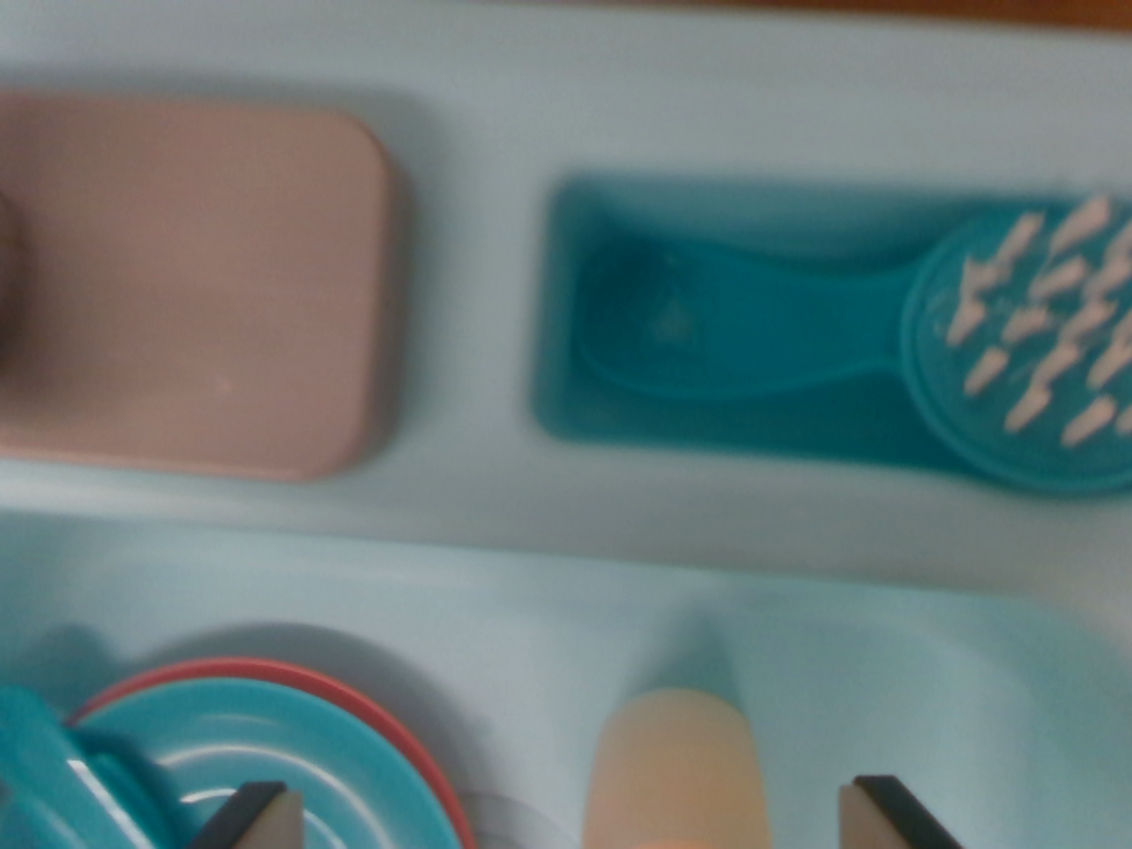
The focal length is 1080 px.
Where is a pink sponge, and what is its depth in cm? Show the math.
Position in the image: (186, 283)
Edges: (185, 470), (206, 103)
Size in the image = √((206 − 185)² + (470 − 103)²) = 368 px
Physical size ≈ 4.7 cm
Distance from the camera = focal length × physical size ÷ size in the image = 1080 × 4.7 ÷ 368 = 13.8 cm
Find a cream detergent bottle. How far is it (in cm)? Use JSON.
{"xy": [678, 770], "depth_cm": 16.1}
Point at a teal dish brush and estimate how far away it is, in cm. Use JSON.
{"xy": [849, 336], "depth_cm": 16.4}
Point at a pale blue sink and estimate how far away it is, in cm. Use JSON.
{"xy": [531, 513], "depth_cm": 15.2}
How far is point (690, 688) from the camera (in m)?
0.206
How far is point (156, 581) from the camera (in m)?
0.219
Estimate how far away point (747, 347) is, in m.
0.181
